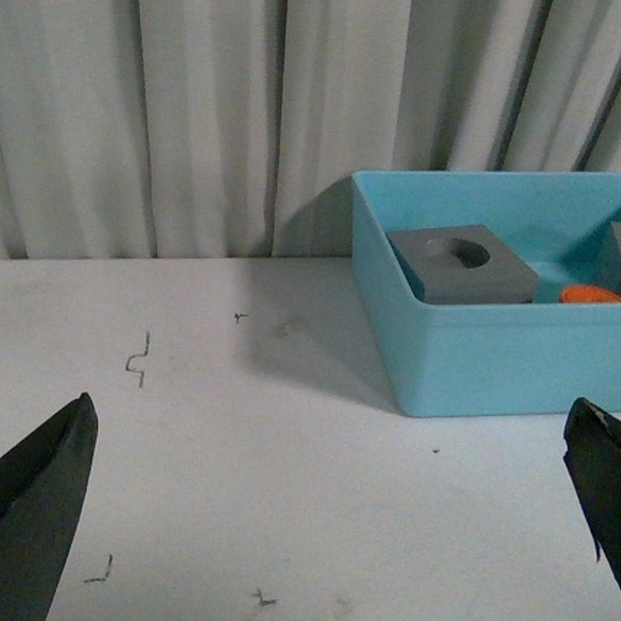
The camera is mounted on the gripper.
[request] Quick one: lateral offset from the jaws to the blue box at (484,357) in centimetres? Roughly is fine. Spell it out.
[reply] Fourteen centimetres right
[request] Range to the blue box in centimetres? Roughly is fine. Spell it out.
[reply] Thirty-eight centimetres
